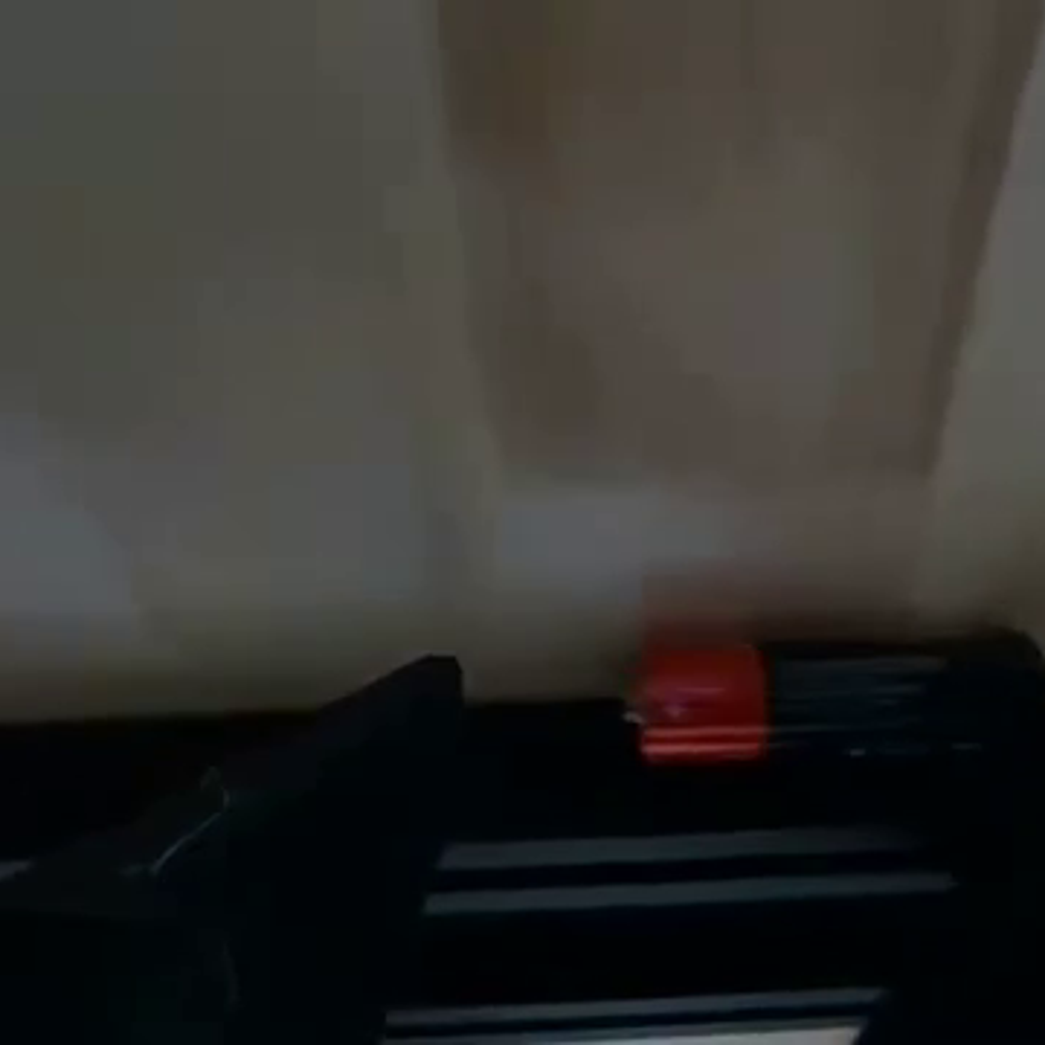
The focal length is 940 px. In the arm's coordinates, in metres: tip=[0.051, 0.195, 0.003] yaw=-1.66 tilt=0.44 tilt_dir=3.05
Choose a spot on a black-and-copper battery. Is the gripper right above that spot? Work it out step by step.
Black-and-copper battery: pixel (741, 701)
Where the gripper would land: (738, 676)
Offset right in the image ~ 0.001 m
Offset up in the image ~ -0.003 m
Image right, in the arm's axes = (cos(yaw), sin(yaw)) = (cos(-1.66), sin(-1.66)) = (-0.089, -0.996)
Image up, in the arm's axes = (-sin(yaw), cos(yaw)) = (0.996, -0.089)
Move = offset right * image right + offset up * image up = 0.001 * (-0.089, -0.996) + (-0.003) * (0.996, -0.089) = (-0.003, -0.001) m
Target = tip + move = (0.051, 0.195) + (-0.003, -0.001) = (0.048, 0.194) m
Distance to move = sqrt((-0.003)**2 + (-0.001)**2) = 0.003 m
Lined up (within 0.02 m)? 0.003 < 0.02, so yes
